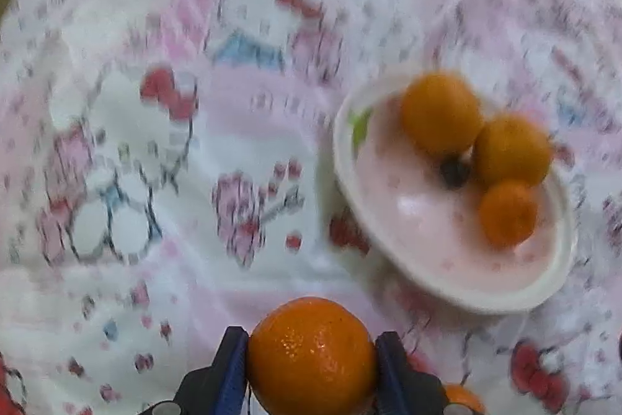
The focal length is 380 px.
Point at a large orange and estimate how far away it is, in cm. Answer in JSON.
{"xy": [309, 356], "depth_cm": 10.1}
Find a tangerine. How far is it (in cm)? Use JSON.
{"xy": [510, 208], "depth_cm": 22.6}
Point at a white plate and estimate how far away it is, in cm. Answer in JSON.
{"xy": [420, 224], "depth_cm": 24.3}
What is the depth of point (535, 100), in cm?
31.5
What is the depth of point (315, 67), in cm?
26.4
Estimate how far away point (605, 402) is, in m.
0.202
